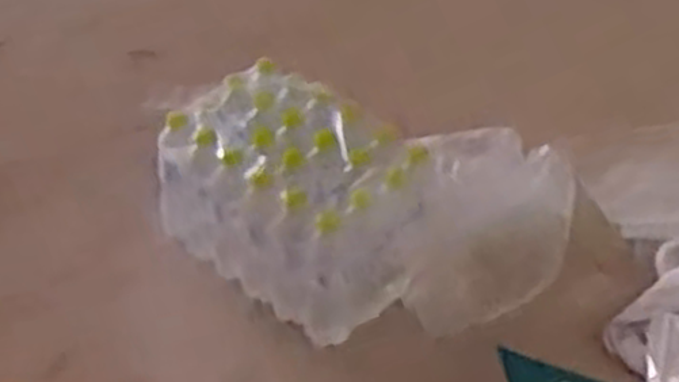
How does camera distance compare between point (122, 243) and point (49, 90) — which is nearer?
point (122, 243)

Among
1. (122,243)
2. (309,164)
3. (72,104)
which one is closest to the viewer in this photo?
(309,164)

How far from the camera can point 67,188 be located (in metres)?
1.835

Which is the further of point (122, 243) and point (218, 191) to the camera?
point (122, 243)

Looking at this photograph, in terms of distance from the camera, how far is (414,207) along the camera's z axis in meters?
1.569

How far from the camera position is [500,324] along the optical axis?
61.29 inches

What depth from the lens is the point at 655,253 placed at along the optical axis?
5.379 feet

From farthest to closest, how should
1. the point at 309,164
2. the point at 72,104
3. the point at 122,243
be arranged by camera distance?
the point at 72,104 → the point at 122,243 → the point at 309,164

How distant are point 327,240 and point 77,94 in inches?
26.91

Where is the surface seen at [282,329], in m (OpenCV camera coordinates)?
(-0.086, 0.209, 1.563)

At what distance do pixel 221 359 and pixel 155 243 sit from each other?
298 millimetres

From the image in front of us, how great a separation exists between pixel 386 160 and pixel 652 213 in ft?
1.647

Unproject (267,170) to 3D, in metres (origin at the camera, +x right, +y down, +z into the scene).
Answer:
(-0.101, -0.030, 1.463)

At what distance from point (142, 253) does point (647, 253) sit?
81.3 cm

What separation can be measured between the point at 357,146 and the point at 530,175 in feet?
0.886

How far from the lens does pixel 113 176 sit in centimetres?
182.9

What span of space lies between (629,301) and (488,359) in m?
0.230

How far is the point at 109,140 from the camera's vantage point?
6.084 ft

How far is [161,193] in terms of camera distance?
1641 millimetres

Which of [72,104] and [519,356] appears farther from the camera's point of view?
[72,104]

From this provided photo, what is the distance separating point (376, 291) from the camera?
5.111ft

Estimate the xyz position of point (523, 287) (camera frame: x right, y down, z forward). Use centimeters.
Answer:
(27.6, 14.5, 157.3)

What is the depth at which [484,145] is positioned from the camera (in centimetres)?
160.8
